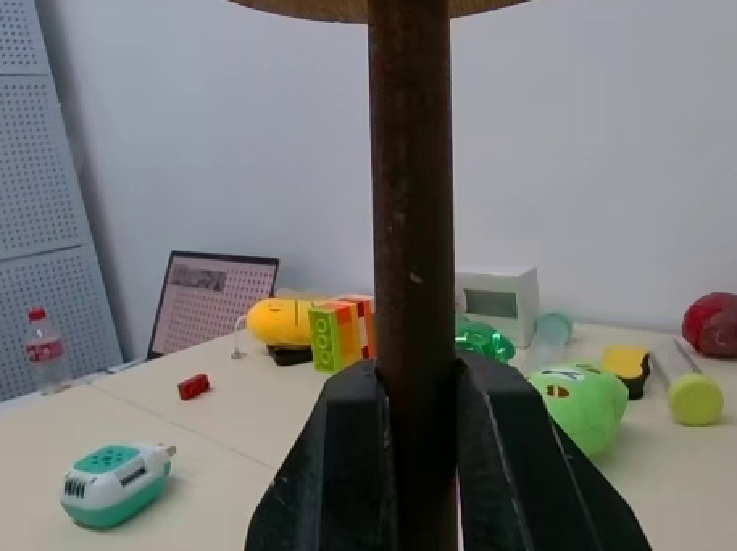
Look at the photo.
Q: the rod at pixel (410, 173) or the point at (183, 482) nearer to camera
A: the rod at pixel (410, 173)
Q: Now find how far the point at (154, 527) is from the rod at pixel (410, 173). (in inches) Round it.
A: 14 inches
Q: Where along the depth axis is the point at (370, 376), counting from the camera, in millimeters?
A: 88 millimeters
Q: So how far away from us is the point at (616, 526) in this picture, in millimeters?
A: 63 millimeters
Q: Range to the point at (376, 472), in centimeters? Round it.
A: 7 centimeters
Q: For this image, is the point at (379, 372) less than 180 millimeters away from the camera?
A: yep
